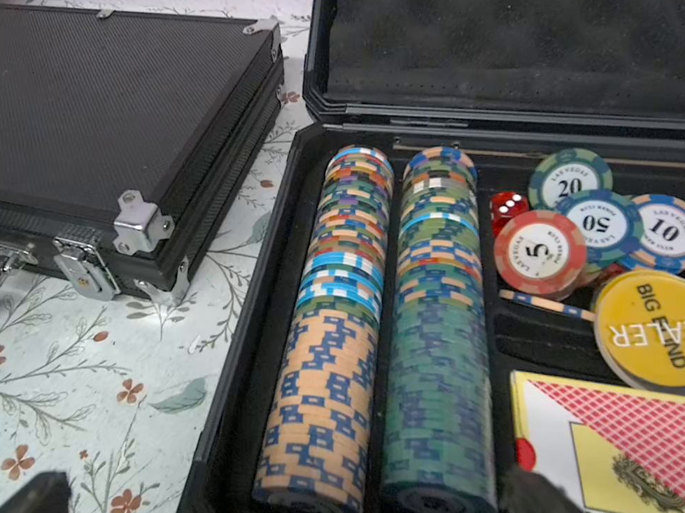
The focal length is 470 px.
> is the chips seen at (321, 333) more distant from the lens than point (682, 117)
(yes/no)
No.
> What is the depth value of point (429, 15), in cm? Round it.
29 centimetres.
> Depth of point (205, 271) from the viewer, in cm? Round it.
27 centimetres.
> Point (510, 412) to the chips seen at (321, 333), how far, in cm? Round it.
8 centimetres.
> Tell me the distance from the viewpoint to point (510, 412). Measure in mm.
197 millimetres.
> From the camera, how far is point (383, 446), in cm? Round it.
18 centimetres.
